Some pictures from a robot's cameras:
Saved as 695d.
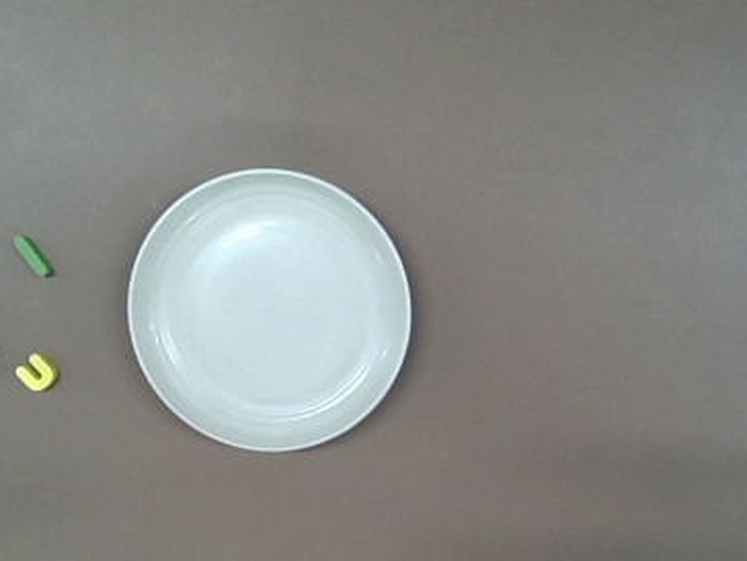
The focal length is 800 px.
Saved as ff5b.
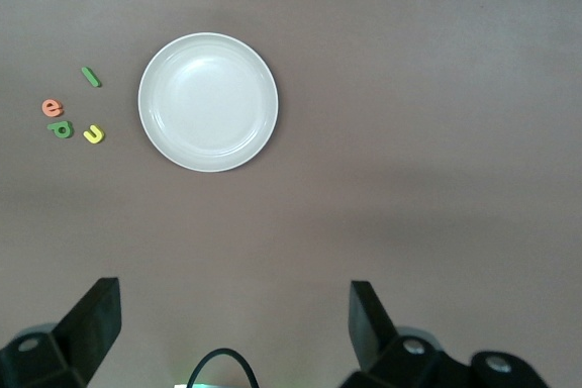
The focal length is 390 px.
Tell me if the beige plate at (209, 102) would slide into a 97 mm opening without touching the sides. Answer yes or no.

no

